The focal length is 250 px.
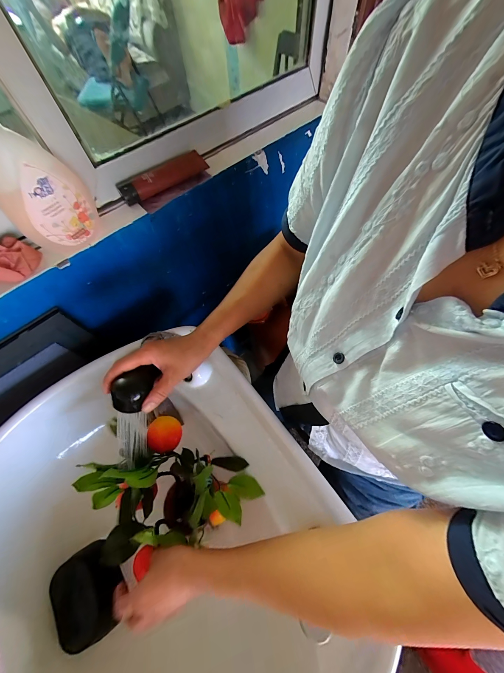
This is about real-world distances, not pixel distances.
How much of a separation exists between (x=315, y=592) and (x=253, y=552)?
0.08m

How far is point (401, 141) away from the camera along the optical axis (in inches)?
6.78

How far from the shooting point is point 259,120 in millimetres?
526

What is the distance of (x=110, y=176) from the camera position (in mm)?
421

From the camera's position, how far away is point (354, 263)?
0.21 metres

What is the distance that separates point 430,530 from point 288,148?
0.68 meters

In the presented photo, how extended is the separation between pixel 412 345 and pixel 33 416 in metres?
0.58

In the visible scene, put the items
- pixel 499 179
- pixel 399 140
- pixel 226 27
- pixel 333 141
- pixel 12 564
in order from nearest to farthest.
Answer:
pixel 499 179, pixel 399 140, pixel 333 141, pixel 12 564, pixel 226 27

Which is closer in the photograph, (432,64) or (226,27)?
(432,64)

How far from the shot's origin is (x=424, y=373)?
17.9cm

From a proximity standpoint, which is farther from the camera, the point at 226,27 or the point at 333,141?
the point at 226,27

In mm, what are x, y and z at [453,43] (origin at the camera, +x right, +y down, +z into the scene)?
(117, -169, 143)

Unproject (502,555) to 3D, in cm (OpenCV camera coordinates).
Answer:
(14.2, 12.4, 14.0)

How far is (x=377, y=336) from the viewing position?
0.700ft

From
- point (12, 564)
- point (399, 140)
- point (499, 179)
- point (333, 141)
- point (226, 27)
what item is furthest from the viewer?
point (226, 27)

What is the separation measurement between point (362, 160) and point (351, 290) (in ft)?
0.33

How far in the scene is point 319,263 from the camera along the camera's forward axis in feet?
0.80

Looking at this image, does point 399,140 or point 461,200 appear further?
point 399,140

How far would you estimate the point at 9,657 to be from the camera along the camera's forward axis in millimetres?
345

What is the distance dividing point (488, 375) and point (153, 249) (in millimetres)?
533

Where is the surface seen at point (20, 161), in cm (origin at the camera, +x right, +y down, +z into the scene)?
(-28.2, -21.3, 30.0)

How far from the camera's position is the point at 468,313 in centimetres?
14.6

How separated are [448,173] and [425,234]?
36 mm
